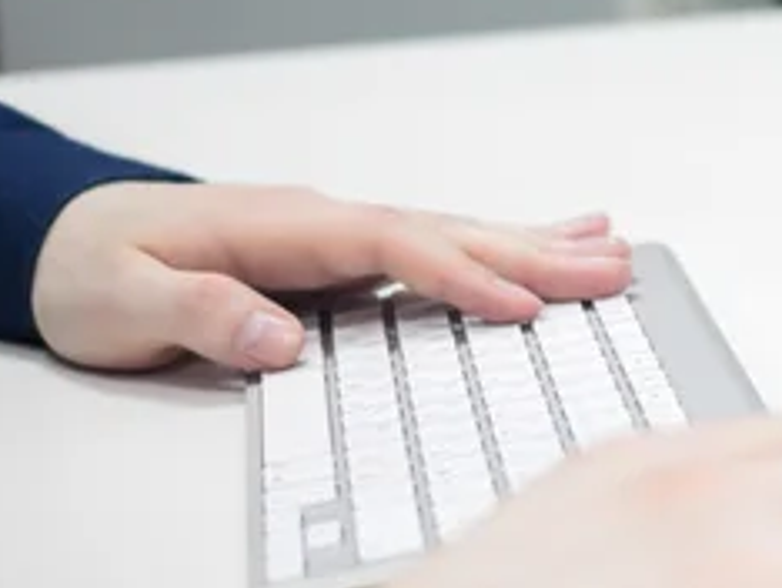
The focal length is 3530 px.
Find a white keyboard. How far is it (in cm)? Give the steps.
Position in the image: (429, 429)
Opposite edges: (255, 512), (646, 335)
Apparent size = sqrt((646 - 255)^2 + (512 - 335)^2) = 429 px
True size ≈ 11.5 cm
Depth = focal length * true size / apparent size = 3530 * 11.5 / 429 = 94.6 cm
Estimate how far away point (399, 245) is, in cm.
103.1
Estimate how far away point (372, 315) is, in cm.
104.3
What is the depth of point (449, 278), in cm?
102.4
